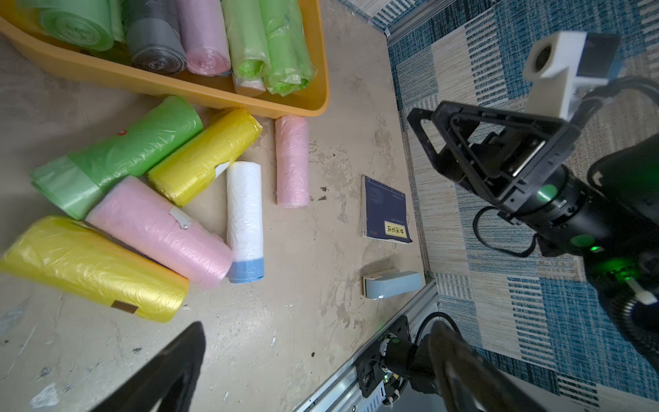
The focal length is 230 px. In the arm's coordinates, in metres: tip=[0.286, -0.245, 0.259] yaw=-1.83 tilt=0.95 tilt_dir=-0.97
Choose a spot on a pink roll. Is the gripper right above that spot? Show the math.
Pink roll: at (136, 215)
Where the gripper would land: (189, 281)
Gap right in the image ≈ -0.053 m
Gap up in the image ≈ 0.060 m
Image right, in the arm's axes = (cos(yaw), sin(yaw)) = (cos(-1.83), sin(-1.83)) = (-0.256, -0.967)
Image up, in the arm's axes = (-sin(yaw), cos(yaw)) = (0.967, -0.256)
Move = gap right × image right + gap up × image up = -0.053 × (-0.256, -0.967) + 0.060 × (0.967, -0.256) = (0.072, 0.036) m
Target = tip + move = (0.286, -0.245) + (0.072, 0.036) = (0.358, -0.209) m
Distance to move = √(0.072² + 0.036²) = 0.080 m
Lined up (within 0.02 m)? 0.080 ≥ 0.02, so no
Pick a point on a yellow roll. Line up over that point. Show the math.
Yellow roll: at (62, 255)
Where the gripper would land: (189, 281)
Gap right in the image ≈ -0.095 m
Gap up in the image ≈ 0.028 m
Image right, in the arm's axes = (cos(yaw), sin(yaw)) = (cos(-1.83), sin(-1.83)) = (-0.256, -0.967)
Image up, in the arm's axes = (-sin(yaw), cos(yaw)) = (0.967, -0.256)
Move = gap right × image right + gap up × image up = -0.095 × (-0.256, -0.967) + 0.028 × (0.967, -0.256) = (0.051, 0.085) m
Target = tip + move = (0.286, -0.245) + (0.051, 0.085) = (0.337, -0.160) m
Distance to move = √(0.051² + 0.085²) = 0.099 m
Lined up already (within 0.02 m)? 0.099 ≥ 0.02, so no
